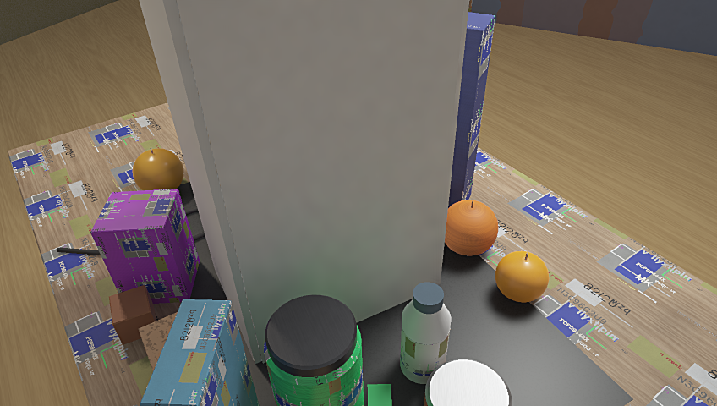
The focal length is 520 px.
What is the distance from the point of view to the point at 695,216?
6.281 ft

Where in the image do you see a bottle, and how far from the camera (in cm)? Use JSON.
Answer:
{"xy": [424, 332], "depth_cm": 51.5}

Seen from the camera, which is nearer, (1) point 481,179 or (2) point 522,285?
(2) point 522,285

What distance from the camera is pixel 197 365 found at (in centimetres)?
37.4

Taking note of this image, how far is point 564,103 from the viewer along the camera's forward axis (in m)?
2.603

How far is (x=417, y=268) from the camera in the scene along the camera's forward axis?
0.630m

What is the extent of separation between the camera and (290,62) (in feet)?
1.325

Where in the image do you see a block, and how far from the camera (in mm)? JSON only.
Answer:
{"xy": [131, 313], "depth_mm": 604}

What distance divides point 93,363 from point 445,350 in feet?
1.303

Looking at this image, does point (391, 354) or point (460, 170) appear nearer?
point (391, 354)

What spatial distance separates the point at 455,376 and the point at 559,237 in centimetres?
30.7

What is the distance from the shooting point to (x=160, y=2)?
357 millimetres

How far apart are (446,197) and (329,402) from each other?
0.256m

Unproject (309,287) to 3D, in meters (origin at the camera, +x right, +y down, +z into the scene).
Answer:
(-0.053, 0.089, 0.558)

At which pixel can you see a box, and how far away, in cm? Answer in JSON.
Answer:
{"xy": [148, 244], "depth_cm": 60.1}

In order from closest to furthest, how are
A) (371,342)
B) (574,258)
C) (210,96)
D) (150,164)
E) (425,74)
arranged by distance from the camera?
(210,96) → (425,74) → (371,342) → (574,258) → (150,164)

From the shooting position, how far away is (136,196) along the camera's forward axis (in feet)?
2.082

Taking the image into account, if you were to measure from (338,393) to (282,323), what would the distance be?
3.03 inches

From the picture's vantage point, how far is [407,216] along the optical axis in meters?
0.569

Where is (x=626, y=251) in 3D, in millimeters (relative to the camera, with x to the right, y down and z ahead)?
(365, 66, 716)

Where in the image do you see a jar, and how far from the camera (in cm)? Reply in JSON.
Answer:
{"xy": [314, 353], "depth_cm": 43.3}
